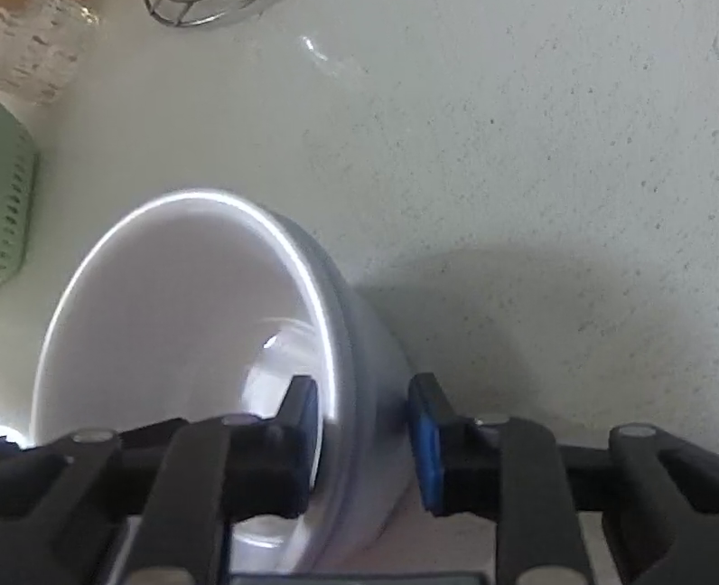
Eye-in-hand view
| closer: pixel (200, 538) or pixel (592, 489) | pixel (200, 538) |
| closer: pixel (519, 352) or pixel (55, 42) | pixel (519, 352) |
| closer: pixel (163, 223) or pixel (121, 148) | pixel (163, 223) |
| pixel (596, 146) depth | 0.18 m |
